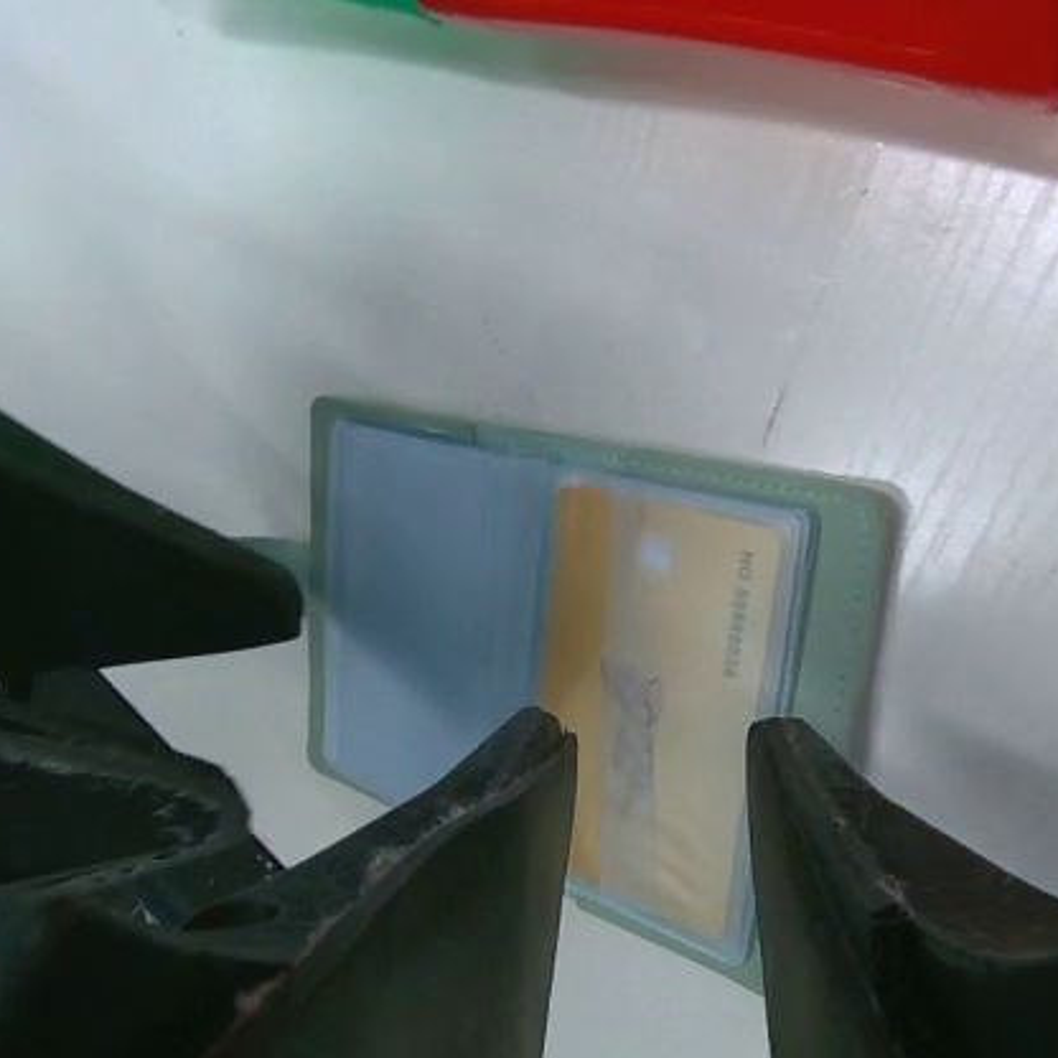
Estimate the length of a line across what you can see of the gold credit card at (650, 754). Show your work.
Actual size ≈ 9.0 cm
Opposite edges: (636, 907), (675, 495)
Size in the image = sqrt((675 - 636)^2 + (907 - 495)^2) = 414 px
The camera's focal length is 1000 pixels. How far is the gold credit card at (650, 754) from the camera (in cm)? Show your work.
Depth = focal length * actual size / size in the image = 1000 * 9.0 / 414 = 21.7 cm
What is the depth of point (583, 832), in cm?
22.3
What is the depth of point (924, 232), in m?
0.171
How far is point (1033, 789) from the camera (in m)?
0.172
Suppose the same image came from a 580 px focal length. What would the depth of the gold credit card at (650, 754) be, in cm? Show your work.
Depth = focal length * actual size / size in the image = 580 * 9.0 / 414 = 12.6 cm
